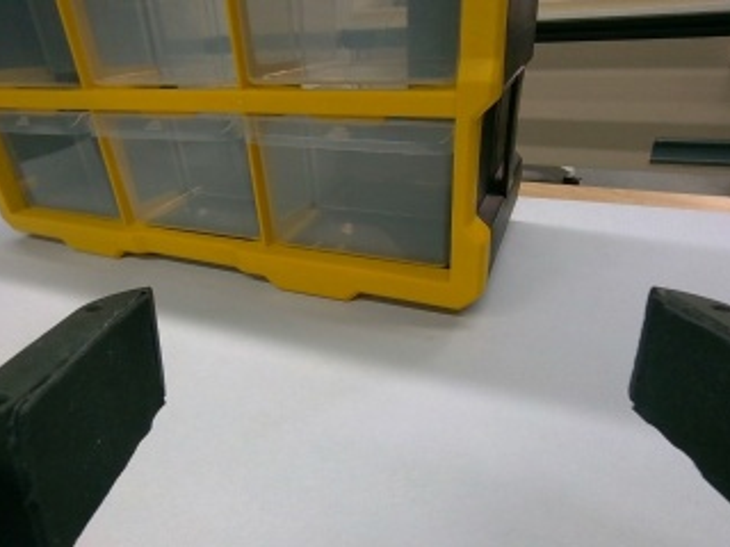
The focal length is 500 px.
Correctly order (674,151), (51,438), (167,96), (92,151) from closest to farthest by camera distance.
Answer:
(51,438) < (167,96) < (92,151) < (674,151)

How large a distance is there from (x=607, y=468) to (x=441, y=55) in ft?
0.603

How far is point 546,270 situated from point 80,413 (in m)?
0.294

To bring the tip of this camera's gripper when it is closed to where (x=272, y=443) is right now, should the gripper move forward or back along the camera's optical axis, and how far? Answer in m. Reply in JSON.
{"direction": "forward", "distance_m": 0.090}

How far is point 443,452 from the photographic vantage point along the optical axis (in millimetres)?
195

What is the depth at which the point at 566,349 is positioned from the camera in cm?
24.7

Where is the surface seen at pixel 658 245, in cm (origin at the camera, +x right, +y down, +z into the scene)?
(19.9, -1.9, 34.0)

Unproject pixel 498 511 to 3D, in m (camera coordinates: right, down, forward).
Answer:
(0.046, 0.082, 0.172)

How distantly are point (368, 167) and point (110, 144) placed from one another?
184 millimetres

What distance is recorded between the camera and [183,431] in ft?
0.689

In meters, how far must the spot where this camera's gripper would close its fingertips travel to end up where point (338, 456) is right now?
0.106

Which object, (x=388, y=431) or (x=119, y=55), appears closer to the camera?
(x=388, y=431)

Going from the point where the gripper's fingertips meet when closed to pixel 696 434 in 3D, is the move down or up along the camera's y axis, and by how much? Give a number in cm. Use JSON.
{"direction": "down", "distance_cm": 1.8}

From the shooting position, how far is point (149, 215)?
34.8 cm

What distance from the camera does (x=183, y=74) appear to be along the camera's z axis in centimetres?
28.4

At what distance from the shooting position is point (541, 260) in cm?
33.0

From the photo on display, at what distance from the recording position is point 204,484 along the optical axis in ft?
0.611

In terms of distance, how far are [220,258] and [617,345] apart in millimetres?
238

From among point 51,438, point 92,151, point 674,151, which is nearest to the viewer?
point 51,438

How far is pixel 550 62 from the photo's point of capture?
1304mm

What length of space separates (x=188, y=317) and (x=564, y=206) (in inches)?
11.87

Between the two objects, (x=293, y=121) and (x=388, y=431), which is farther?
(x=293, y=121)

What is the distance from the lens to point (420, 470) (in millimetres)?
188

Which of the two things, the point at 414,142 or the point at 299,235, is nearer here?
the point at 414,142

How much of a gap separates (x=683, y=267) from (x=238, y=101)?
0.935 feet

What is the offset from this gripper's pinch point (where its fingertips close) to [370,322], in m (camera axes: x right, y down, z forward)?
(-0.002, 0.019, 0.163)

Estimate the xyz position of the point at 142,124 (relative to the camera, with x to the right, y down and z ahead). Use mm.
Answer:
(-137, -92, 299)
